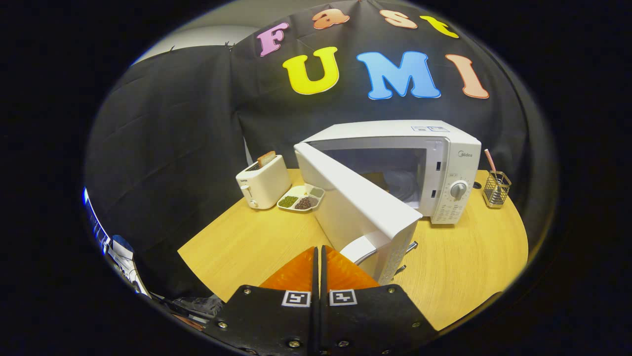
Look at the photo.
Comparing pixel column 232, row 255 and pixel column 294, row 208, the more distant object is pixel column 294, row 208.
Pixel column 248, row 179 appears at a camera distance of 518 millimeters.
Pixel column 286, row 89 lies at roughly 745 millimeters from the camera.
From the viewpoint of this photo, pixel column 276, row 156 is 670 millimeters away.
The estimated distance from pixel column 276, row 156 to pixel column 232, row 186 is 526 millimeters.
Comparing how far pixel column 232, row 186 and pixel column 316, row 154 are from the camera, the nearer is pixel column 316, row 154.
